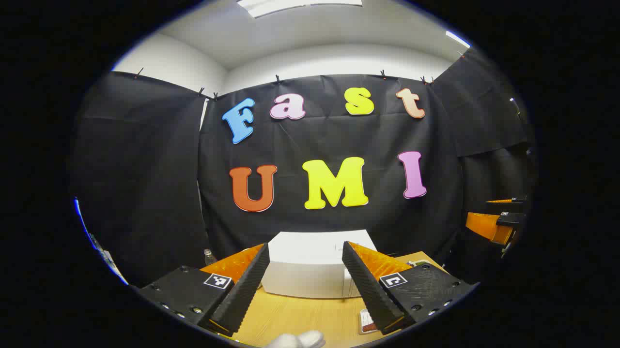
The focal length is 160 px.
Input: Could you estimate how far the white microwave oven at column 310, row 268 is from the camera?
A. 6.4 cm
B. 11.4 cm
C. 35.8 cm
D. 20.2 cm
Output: C. 35.8 cm
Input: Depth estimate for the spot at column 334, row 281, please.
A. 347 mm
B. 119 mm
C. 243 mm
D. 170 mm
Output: A. 347 mm
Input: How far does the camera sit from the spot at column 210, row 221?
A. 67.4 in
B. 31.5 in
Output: B. 31.5 in
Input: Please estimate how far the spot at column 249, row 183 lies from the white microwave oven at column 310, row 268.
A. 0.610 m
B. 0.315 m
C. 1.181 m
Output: A. 0.610 m
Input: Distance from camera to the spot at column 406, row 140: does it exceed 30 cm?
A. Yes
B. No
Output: A. Yes
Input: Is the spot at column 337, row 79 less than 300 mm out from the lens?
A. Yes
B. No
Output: B. No
